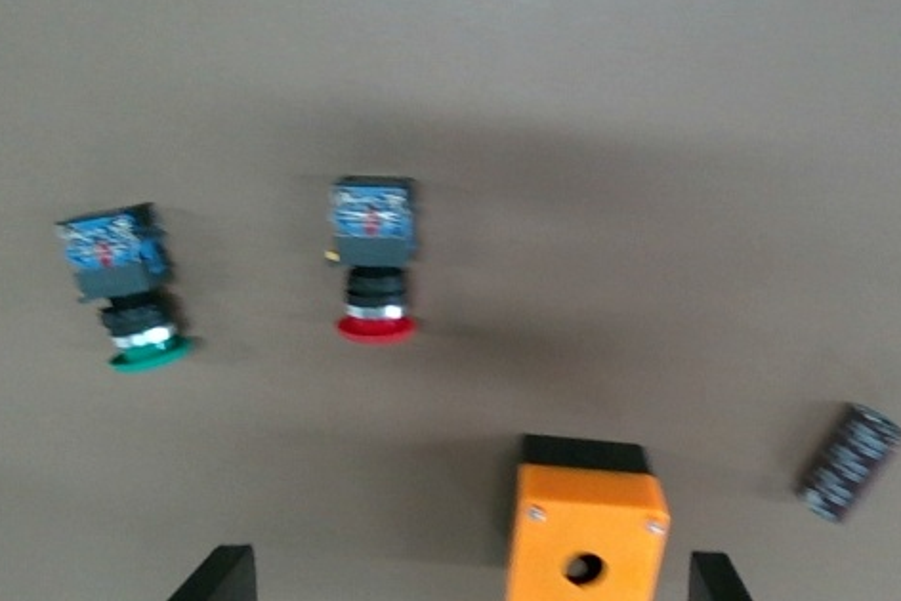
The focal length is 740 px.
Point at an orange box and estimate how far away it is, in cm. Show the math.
Pixel: (592, 521)
Edges: (514, 529), (664, 544)
Size in pixels = √((664 − 514)² + (544 − 529)²) = 151 px
Actual size ≈ 7.5 cm
Distance = focal length × actual size / size in pixels = 740 × 7.5 / 151 = 36.8 cm
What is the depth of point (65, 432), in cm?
40.9
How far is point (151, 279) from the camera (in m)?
0.357
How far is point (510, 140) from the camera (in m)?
0.359
